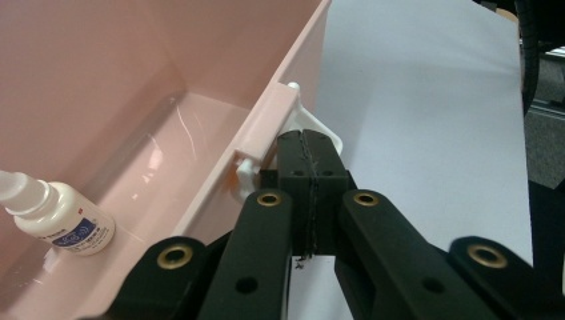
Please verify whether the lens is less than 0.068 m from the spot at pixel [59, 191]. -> no
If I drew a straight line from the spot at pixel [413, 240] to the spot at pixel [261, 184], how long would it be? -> 4.3 cm
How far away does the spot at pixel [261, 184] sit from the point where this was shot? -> 8.5 cm
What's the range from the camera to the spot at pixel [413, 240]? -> 6.0 cm
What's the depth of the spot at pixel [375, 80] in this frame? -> 28.9 cm
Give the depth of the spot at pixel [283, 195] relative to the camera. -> 7.5 cm
